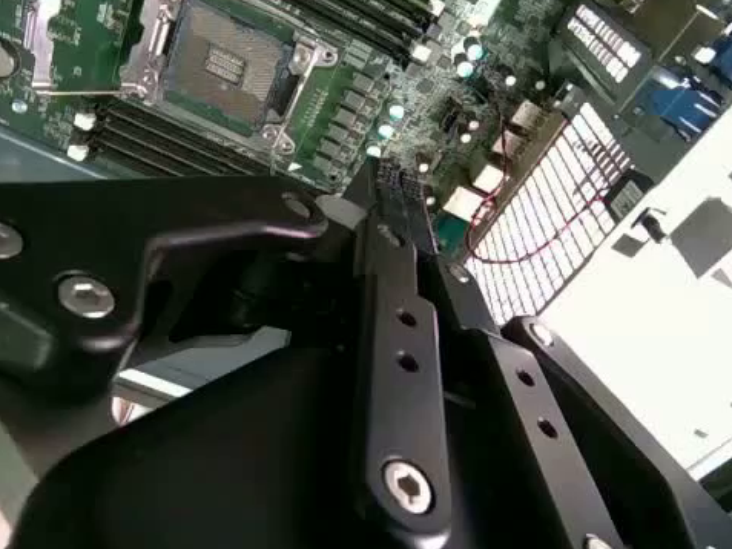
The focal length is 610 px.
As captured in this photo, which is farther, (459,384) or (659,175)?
(659,175)

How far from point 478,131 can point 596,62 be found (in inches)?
3.57

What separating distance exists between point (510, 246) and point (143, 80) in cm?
21.0

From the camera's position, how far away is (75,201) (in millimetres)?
86

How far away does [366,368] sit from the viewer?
83 mm

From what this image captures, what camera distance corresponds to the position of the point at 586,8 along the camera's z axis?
11.37 inches

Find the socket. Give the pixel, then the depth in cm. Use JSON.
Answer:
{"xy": [226, 59], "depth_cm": 32.3}

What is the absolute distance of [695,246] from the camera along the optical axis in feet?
1.262

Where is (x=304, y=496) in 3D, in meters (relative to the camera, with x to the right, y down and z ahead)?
(-0.007, 0.026, 0.070)

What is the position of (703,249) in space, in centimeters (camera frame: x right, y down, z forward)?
(20.5, -1.5, 37.9)

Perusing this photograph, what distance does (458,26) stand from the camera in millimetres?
314

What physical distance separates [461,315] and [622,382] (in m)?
0.420

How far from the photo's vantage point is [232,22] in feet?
1.025

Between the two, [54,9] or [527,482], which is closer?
[527,482]

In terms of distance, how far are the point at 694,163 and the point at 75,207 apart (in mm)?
182

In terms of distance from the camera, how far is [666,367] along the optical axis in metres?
0.477

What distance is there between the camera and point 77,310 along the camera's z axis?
0.227 ft

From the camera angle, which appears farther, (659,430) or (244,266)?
(659,430)
